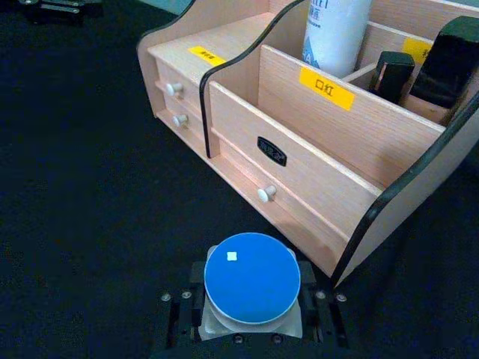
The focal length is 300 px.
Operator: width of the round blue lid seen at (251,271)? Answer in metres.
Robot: 0.046 m
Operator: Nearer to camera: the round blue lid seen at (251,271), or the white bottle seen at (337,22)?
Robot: The round blue lid
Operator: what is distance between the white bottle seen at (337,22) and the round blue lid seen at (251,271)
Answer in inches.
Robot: 7.0 in
